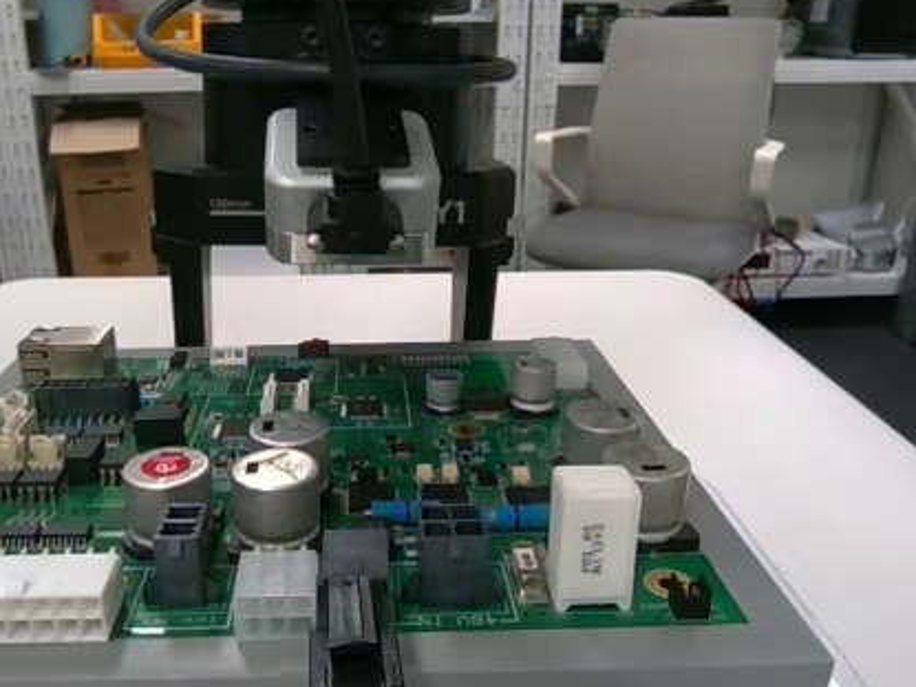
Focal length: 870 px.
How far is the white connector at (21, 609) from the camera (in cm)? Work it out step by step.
True size ≈ 1.6 cm
Opposite edges: (20, 554), (23, 640)
Size in pixels = sqrt((23 - 20)^2 + (640 - 554)^2) = 86 px
Distance = focal length * true size / size in pixels = 870 * 1.6 / 86 = 16.2 cm
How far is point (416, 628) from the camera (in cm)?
15.4
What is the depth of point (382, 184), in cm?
18.9
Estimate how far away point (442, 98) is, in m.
0.25
